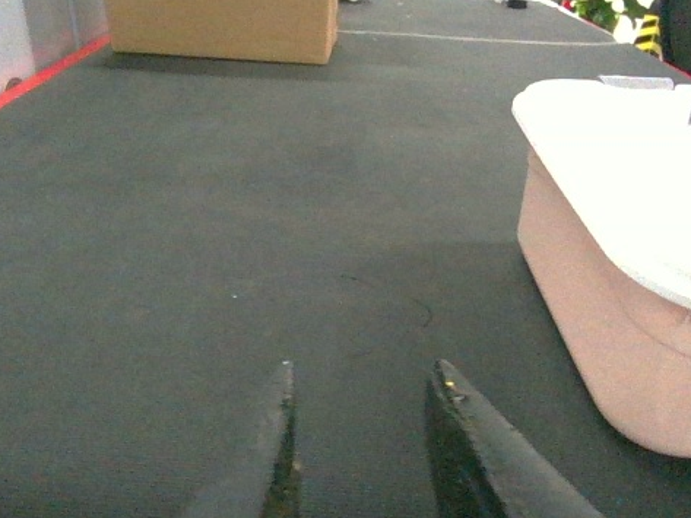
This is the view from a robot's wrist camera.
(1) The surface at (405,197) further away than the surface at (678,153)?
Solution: yes
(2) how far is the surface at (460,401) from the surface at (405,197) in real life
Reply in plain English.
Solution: The real-world distance between the surface at (405,197) and the surface at (460,401) is approximately 0.625 m.
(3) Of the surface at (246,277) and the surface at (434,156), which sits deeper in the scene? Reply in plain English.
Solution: Between the surface at (246,277) and the surface at (434,156), the object deeper in the scene is the surface at (434,156).
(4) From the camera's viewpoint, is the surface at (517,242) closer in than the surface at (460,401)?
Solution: no
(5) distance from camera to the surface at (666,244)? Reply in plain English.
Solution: Relative to the camera, the surface at (666,244) sits at a depth of 0.310 m.
